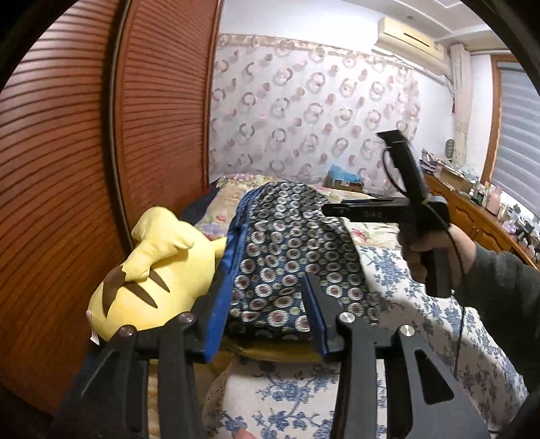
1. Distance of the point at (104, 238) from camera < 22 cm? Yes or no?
No.
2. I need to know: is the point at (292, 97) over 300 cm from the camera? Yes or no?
No.
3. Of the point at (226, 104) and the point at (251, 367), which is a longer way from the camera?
The point at (226, 104).
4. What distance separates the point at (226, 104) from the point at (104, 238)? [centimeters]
Approx. 178.7 cm.
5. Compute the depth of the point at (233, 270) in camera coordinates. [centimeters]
Approx. 20.6 cm.
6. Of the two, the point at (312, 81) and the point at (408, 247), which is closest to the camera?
The point at (408, 247).
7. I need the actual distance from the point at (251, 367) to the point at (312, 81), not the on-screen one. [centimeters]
Approx. 212.3 cm.
